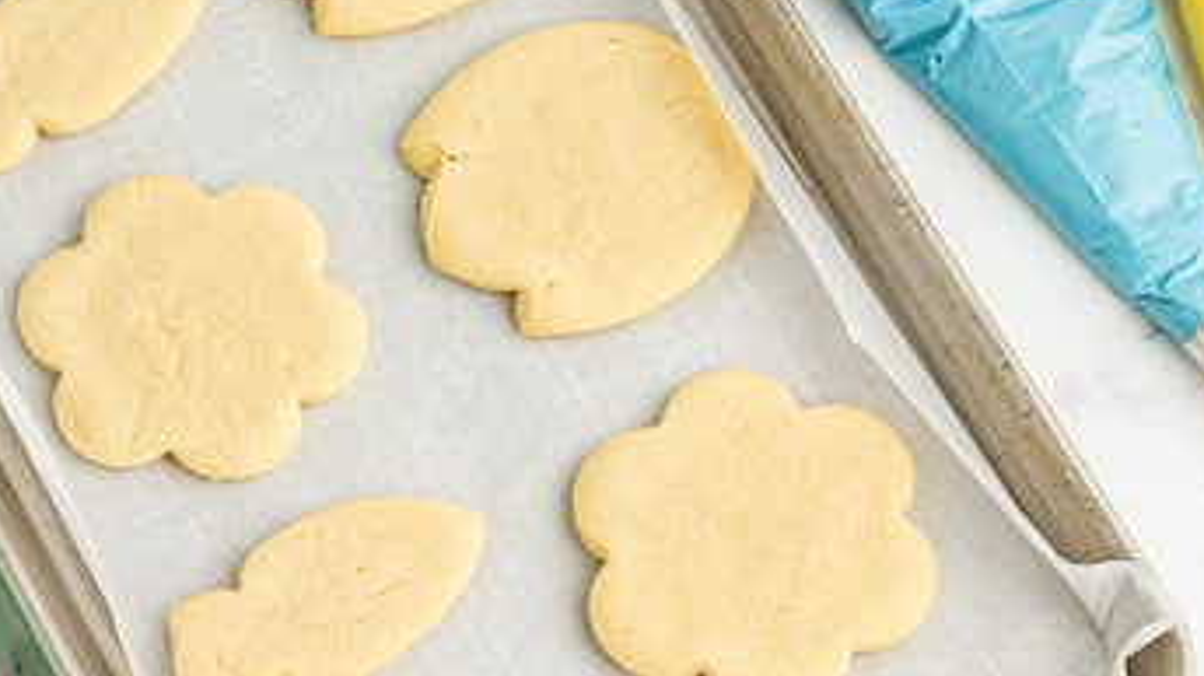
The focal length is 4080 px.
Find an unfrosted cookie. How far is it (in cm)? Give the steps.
Location: (754, 544)
Edge pixels: (579, 527), (932, 562)
Span in pixels = sqrt((932 - 579)**2 + (562 - 527)**2) = 355 px
True span ~ 9.1 cm
Distance from the camera = focal length * true span / span in pixels = 4080 * 9.1 / 355 = 104.6 cm
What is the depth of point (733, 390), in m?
1.058
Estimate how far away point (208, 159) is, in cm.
107.9
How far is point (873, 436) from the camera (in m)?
1.055
